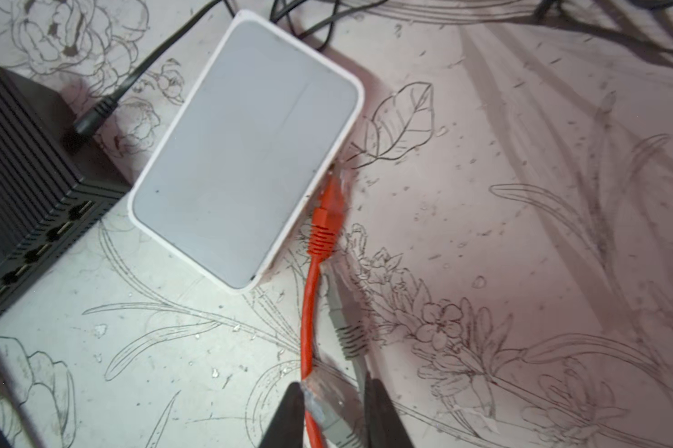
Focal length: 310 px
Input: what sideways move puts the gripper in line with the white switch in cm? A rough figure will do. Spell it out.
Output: Left four centimetres
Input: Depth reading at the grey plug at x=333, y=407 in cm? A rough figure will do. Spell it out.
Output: Fourteen centimetres
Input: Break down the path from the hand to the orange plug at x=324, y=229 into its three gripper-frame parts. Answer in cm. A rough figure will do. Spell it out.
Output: Left zero centimetres, up two centimetres, forward six centimetres
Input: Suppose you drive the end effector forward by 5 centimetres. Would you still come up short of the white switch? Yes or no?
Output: Yes
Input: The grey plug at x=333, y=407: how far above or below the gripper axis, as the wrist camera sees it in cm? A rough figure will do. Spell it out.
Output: Down five centimetres
